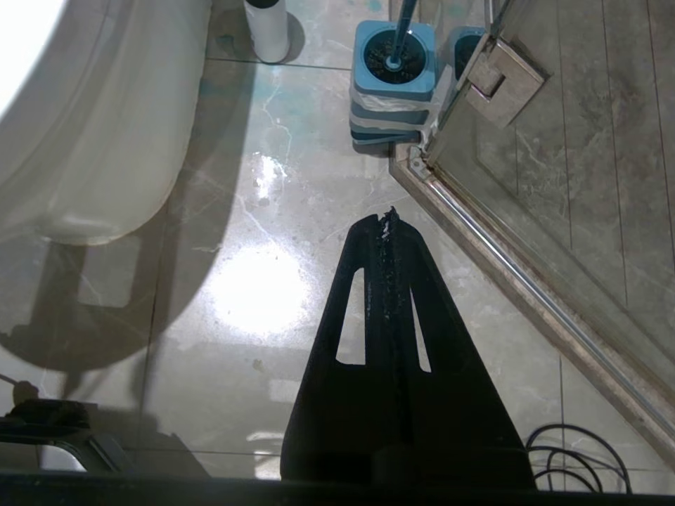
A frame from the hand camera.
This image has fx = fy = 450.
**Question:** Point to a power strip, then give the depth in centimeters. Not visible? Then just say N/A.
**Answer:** N/A

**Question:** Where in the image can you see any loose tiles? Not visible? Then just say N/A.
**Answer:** N/A

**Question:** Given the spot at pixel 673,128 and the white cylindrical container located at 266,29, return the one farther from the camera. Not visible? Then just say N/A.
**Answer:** The white cylindrical container located at 266,29

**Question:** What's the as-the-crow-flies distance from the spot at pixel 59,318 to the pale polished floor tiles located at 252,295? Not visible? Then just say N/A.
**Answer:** 27.2 cm

